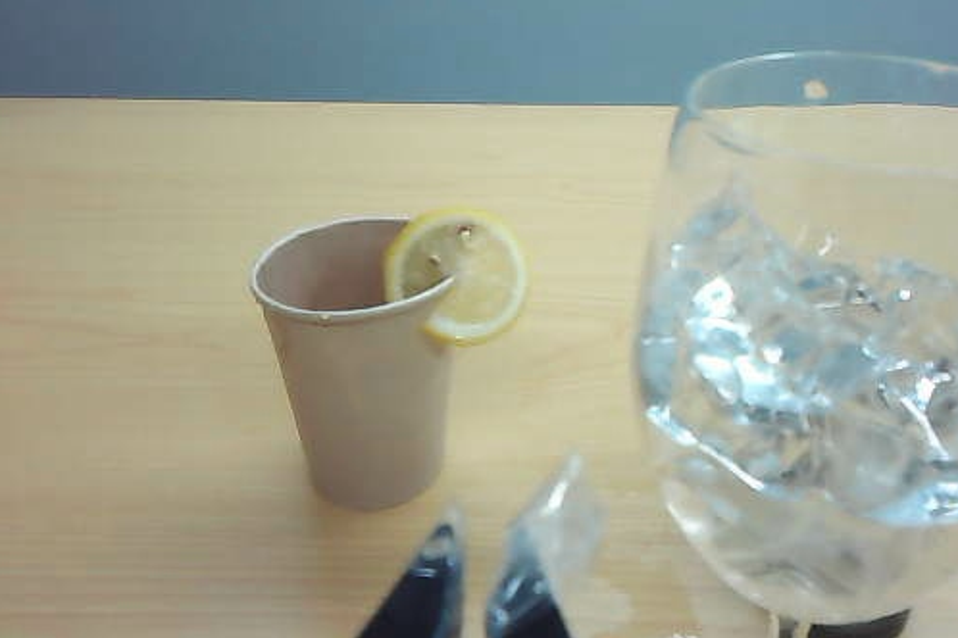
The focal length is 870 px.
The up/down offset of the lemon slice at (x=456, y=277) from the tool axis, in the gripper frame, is 8.8 cm down.
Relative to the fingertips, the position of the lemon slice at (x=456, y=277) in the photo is higher.
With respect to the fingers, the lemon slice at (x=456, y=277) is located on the left.
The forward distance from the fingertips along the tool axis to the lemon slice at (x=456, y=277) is 19.0 cm.
